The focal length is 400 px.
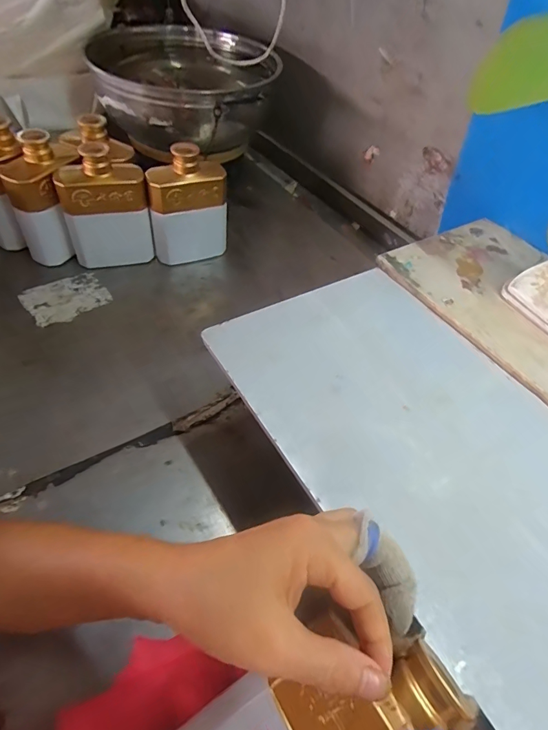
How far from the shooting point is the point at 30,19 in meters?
0.62

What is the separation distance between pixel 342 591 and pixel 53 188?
59.4 centimetres

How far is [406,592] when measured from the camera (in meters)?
0.21

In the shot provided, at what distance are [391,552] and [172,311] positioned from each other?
0.45m

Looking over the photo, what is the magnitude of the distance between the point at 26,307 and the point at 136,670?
47.4 cm

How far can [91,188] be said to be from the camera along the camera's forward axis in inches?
20.79

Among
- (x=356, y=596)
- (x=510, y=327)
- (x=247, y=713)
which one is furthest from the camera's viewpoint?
(x=510, y=327)

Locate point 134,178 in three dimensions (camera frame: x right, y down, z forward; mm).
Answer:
(-190, -253, 542)

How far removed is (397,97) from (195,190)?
328 millimetres

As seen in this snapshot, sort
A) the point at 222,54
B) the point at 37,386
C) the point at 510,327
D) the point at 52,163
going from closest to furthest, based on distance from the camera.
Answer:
the point at 510,327 → the point at 37,386 → the point at 52,163 → the point at 222,54

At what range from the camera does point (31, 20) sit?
2.038 feet

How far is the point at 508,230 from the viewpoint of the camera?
21.57 inches

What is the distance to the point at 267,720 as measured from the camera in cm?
20.6

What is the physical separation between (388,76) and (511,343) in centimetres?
43.2

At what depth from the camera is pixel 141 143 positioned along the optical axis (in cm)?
71.5

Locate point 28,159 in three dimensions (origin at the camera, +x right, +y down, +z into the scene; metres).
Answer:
(-0.330, -0.276, 0.538)

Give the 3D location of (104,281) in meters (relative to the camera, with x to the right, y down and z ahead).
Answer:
(-0.260, -0.127, 0.612)

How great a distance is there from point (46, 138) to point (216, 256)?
0.899 feet

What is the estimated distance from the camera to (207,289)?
60.2cm

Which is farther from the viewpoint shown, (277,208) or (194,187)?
(277,208)

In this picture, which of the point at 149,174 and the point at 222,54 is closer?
the point at 149,174

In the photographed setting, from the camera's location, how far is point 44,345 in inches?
20.14
